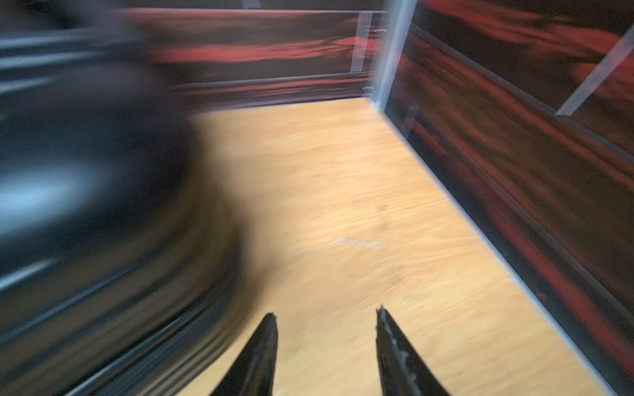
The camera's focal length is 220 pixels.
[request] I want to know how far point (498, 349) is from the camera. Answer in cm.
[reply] Depth: 23.4 cm.
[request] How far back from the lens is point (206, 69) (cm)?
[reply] 44.0 cm.
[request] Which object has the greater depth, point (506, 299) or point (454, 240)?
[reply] Point (454, 240) is the farther one.
